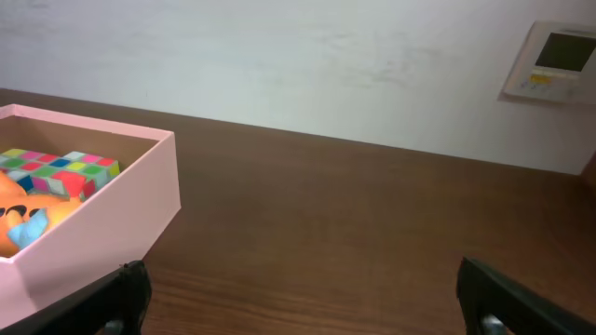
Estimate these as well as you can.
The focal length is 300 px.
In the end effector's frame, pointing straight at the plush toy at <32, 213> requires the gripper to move down.
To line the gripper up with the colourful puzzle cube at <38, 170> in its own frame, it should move 26.5 centimeters to the left and 6.1 centimeters down.
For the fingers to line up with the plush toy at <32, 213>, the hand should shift 21.5 centimeters to the left.
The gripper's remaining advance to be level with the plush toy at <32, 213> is 13.2 centimeters.
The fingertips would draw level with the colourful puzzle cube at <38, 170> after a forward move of 20.4 centimeters.
